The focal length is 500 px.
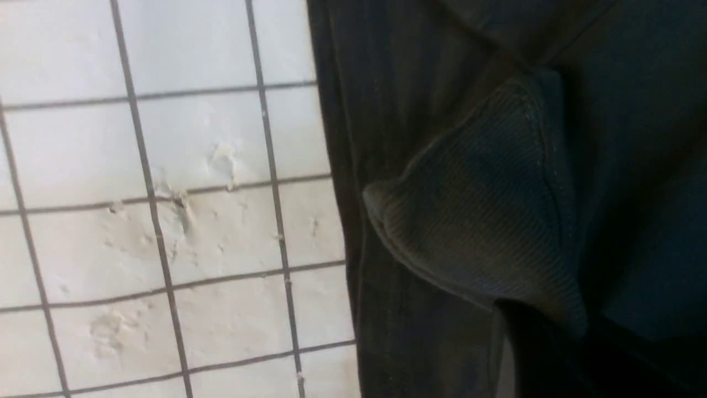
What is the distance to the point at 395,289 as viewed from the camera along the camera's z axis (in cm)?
21.6

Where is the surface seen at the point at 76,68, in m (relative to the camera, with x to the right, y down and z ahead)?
(-0.101, -0.050, 0.181)

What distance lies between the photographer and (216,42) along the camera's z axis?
18.5 centimetres

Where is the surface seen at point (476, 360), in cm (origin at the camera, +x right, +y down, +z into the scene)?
(5.4, 6.9, 22.4)

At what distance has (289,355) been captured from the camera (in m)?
0.22

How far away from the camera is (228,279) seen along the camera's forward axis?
0.21 m

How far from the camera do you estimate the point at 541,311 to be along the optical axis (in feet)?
0.35

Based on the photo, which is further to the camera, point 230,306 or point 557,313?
point 230,306

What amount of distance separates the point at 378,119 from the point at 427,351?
0.344ft

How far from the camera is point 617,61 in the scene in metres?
0.20

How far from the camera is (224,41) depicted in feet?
0.61

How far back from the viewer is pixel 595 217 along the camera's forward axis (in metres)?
0.21

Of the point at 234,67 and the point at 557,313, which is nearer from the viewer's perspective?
the point at 557,313

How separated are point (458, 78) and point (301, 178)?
0.07 metres

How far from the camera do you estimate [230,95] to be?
19.0 cm

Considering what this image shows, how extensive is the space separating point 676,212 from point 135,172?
0.720 feet

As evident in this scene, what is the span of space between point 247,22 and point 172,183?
0.07 m

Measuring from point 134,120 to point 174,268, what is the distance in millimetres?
60

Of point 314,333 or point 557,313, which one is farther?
point 314,333

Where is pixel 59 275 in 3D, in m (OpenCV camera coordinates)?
(-0.115, 0.027, 0.195)

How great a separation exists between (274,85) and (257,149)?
25mm
